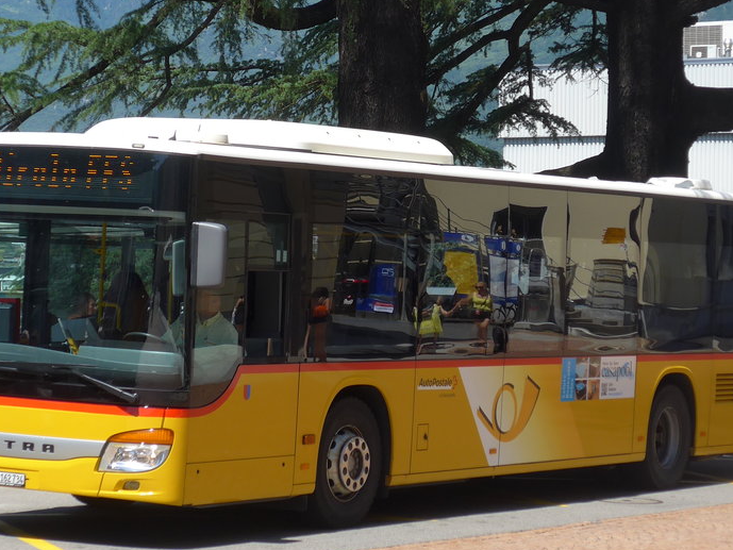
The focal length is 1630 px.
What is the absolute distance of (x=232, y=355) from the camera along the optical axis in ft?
36.1

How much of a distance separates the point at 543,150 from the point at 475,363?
52.4m

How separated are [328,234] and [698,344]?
5.87 metres

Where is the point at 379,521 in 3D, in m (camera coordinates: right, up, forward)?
(0.10, -1.94, 12.89)

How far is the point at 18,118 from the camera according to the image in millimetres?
20056

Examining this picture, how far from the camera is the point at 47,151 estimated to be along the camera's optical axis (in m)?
11.0

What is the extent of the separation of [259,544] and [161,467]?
116cm

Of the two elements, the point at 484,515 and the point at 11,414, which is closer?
the point at 11,414

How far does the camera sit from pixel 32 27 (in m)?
20.0

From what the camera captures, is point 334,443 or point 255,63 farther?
point 255,63

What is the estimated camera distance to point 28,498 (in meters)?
13.6

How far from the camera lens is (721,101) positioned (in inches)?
901

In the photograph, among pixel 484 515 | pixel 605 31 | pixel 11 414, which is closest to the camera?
pixel 11 414

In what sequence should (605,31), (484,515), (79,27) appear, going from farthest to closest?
(605,31) → (79,27) → (484,515)

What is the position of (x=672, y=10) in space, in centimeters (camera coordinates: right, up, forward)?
(431, 372, 2284)

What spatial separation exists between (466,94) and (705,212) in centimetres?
799

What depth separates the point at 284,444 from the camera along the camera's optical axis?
11.4 meters

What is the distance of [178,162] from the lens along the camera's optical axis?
10693mm

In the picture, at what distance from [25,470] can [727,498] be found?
7.28m

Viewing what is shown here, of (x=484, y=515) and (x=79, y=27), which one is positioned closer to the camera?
(x=484, y=515)

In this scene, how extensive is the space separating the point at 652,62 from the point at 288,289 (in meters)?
12.5

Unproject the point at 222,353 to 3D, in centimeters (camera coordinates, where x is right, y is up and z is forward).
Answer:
(-96, -53, 1089)

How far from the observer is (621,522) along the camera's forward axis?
43.0 feet
